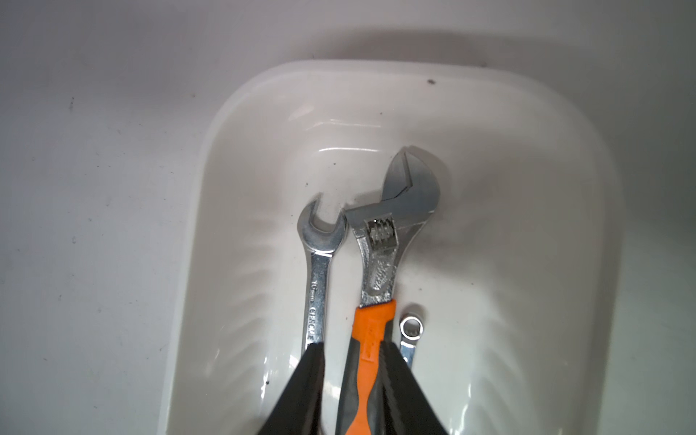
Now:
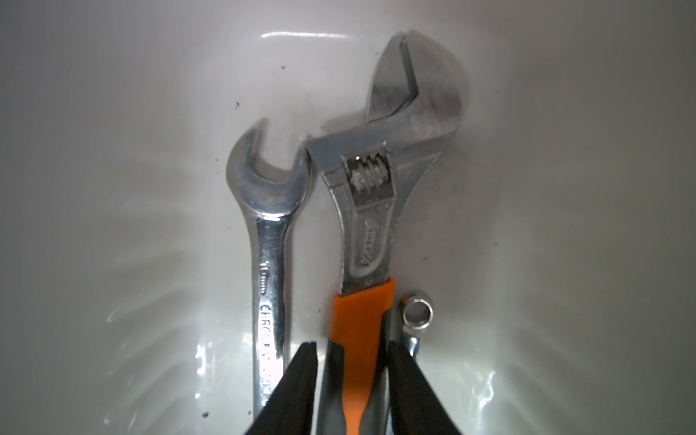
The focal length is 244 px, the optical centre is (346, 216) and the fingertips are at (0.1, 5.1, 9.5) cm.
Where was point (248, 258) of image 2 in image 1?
[305, 278]
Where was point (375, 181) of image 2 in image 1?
[384, 236]
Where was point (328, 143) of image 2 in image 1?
[357, 211]
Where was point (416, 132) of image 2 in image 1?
[410, 208]
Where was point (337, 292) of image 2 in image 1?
[358, 305]
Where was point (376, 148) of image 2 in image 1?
[385, 215]
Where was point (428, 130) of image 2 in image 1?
[417, 207]
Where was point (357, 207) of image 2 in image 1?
[373, 251]
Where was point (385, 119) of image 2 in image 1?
[391, 199]
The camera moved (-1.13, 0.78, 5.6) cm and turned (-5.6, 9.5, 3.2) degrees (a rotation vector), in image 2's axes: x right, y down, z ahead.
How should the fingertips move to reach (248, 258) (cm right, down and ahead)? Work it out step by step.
In image 1: (305, 278)
Lens distortion: small
With the camera's turn undone = (305, 278) rotated by (5.6, -9.5, -3.2) degrees = (266, 258)
Parallax in x = 266 - 248 = 18 px
Pixels from centre = 266 - 346 = -80 px
Depth = (focal length * move right - pixels from centre * move ahead) / parallax = (244 * (-1.13) - (-80) * 5.6) / 18 = (-275.72 - (-448)) / 18 = 172.28 / 18 = 9.6 cm
Right of the camera: about -3.8 cm
Down from the camera: about 1.5 cm
From the fingertips = (right, down, depth) - fingertips = (-3.8, 1.5, 9.6) - (0.1, 5.1, 9.5) = (-3.9, -3.6, 0.1) cm
Between the fingers? no
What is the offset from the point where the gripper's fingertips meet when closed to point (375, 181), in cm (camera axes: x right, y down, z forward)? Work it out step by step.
In image 1: (384, 236)
Lens distortion: small
With the camera's turn undone = (384, 236) rotated by (5.6, -9.5, -3.2) degrees = (344, 211)
Parallax in x = 344 - 375 = -31 px
Pixels from centre = 344 - 346 = -2 px
Depth = (focal length * move right - pixels from centre * move ahead) / parallax = (244 * (-1.13) - (-2) * 5.6) / (-31) = (-275.72 - (-11.2)) / (-31) = -264.52 / (-31) = 8.5 cm
Right of the camera = (x - centre x) * depth / focal length = (375 - 346) * 8.5 / 244 = 1.0 cm
Down from the camera = (y - centre y) * depth / focal length = (181 - 216) * 8.5 / 244 = -1.2 cm
From the fingertips = (right, down, depth) - fingertips = (1.0, -1.2, 8.5) - (0.1, 5.1, 9.5) = (0.9, -6.3, -1.0) cm
Between the fingers? no
